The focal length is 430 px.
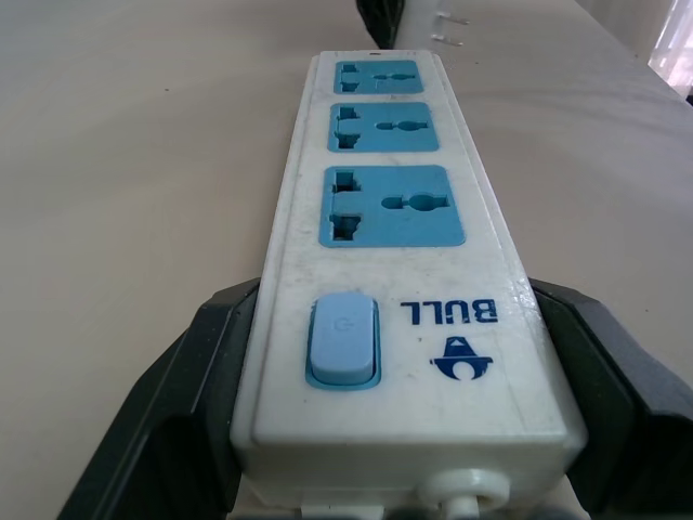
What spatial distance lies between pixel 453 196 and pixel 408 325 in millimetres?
43

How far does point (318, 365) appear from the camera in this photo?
6.9 centimetres

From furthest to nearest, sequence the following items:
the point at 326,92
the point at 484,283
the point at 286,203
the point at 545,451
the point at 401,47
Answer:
1. the point at 401,47
2. the point at 326,92
3. the point at 286,203
4. the point at 484,283
5. the point at 545,451

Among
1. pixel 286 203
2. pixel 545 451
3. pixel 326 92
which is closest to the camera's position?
pixel 545 451

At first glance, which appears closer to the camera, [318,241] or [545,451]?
[545,451]

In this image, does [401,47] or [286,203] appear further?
[401,47]

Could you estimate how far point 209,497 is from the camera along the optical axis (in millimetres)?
65

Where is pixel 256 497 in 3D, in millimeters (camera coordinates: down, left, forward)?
(47, 18, 83)

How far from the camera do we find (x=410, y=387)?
70 mm

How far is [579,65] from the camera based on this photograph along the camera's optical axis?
0.795ft

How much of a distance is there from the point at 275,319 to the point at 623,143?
181mm

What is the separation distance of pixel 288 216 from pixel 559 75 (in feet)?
0.67

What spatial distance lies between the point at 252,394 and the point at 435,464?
0.03 meters

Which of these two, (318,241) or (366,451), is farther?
(318,241)

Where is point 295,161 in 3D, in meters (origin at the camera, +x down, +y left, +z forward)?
(-0.029, 0.015, 0.125)

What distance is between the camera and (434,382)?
0.07 meters

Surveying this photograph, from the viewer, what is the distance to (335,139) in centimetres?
13.2

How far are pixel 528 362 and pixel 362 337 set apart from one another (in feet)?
0.09

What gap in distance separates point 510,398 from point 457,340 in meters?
0.01

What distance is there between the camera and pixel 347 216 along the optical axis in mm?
103

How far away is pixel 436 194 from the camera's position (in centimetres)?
10.8

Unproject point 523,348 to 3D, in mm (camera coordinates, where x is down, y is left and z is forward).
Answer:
(15, -30, 73)

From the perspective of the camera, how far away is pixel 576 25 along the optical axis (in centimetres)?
28.7
